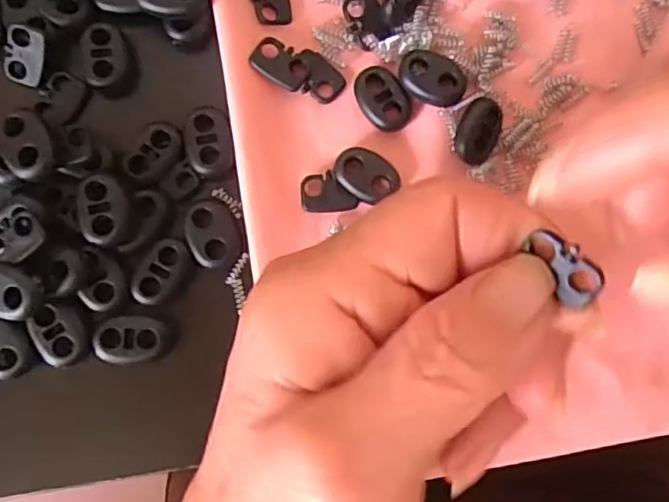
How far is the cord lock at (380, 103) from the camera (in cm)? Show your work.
Opposite edges: (363, 69), (402, 128)
True size ≈ 2.2 cm
Size in the image = sqrt((402 - 363)^2 + (128 - 69)^2) = 71 px
Focal length ≈ 600 px
Depth = focal length * true size / size in the image = 600 * 2.2 / 71 = 18.6 cm
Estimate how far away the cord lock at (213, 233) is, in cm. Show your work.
Opposite edges: (213, 199), (213, 268)
True size ≈ 2.1 cm
Size in the image = 268 - 199 = 69 px
Depth = focal length * true size / size in the image = 600 * 2.1 / 69 = 18.3 cm
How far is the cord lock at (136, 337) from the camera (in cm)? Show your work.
Opposite edges: (91, 340), (170, 340)
True size ≈ 2.3 cm
Size in the image = 170 - 91 = 79 px
Depth = focal length * true size / size in the image = 600 * 2.3 / 79 = 17.5 cm
